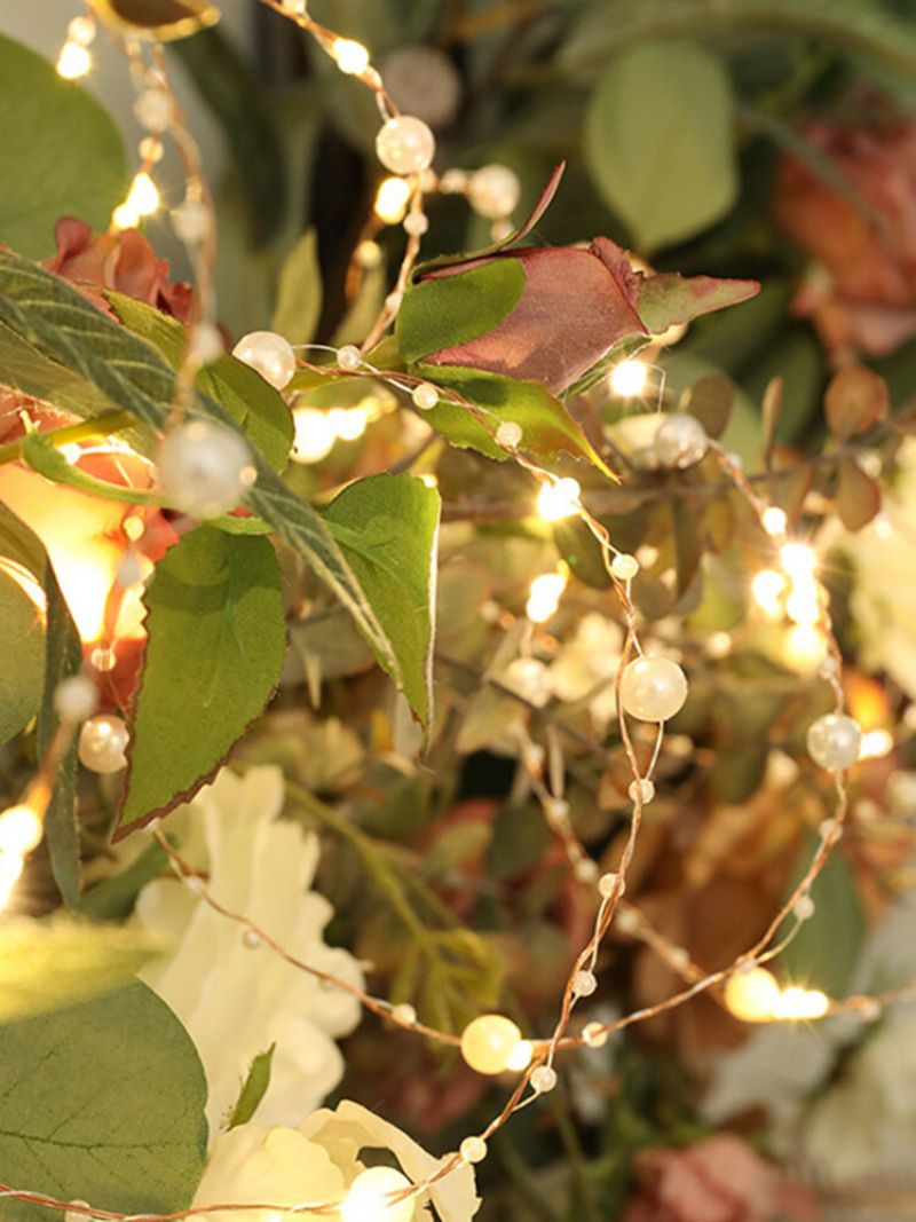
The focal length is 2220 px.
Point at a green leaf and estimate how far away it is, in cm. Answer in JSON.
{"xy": [200, 667], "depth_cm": 23.6}
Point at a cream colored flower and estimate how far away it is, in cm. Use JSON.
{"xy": [238, 972], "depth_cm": 28.4}
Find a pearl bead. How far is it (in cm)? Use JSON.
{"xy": [204, 468], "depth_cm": 18.5}
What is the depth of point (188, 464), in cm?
18.5
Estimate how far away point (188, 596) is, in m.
0.24
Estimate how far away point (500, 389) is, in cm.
24.3
